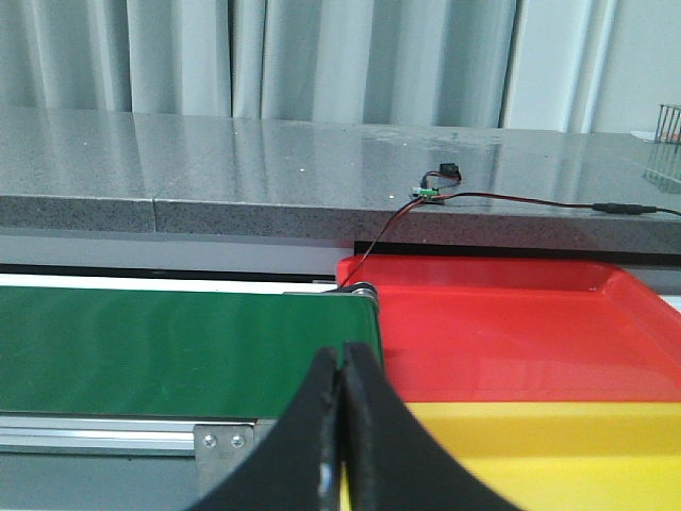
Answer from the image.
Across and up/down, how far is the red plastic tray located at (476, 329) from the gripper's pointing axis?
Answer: Right: 13.2 cm; down: 19.2 cm
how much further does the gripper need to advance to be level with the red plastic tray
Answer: About 36.2 cm
